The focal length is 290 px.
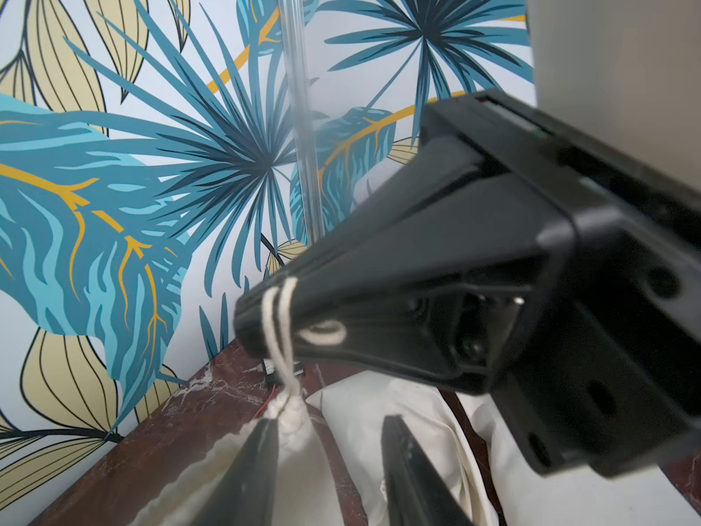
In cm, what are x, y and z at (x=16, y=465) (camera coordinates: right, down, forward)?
(-40.1, 22.8, 32.4)

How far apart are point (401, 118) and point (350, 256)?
565 mm

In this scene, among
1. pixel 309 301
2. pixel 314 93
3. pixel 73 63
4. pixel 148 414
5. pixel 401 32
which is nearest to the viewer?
pixel 309 301

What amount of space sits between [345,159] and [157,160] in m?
0.378

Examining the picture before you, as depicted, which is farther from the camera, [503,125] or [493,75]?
[493,75]

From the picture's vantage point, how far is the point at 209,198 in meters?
0.499

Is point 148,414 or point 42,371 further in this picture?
point 148,414

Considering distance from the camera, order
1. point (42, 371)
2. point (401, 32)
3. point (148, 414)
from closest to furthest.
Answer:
point (42, 371) < point (148, 414) < point (401, 32)

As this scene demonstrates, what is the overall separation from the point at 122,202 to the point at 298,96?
0.408m

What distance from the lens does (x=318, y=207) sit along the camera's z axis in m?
0.751

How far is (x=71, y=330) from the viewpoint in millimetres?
351

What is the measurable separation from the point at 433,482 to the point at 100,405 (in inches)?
20.48

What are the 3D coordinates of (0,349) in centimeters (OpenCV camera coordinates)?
(-38.7, 8.9, 29.6)

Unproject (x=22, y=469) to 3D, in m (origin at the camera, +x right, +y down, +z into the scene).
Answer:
(-0.401, 0.236, 0.329)

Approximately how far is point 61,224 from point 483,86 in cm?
62.2

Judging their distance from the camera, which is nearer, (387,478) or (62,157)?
(387,478)

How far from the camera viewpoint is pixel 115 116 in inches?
14.02

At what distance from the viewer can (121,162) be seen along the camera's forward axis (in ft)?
1.215

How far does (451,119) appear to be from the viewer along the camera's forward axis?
0.094 meters

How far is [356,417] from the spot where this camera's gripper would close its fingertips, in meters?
0.315

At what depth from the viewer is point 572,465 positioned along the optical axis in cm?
7.8

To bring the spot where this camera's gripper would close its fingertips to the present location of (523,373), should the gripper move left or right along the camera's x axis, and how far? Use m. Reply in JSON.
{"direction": "right", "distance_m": 0.057}

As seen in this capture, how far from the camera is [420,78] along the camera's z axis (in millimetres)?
526

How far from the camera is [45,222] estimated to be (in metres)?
0.312

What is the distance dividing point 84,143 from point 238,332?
0.414 meters

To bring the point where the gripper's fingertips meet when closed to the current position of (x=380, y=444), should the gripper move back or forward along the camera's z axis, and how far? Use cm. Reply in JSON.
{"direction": "forward", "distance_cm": 26.9}

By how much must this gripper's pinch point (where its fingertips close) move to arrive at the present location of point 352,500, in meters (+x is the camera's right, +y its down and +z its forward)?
(0.009, 0.228, 0.275)
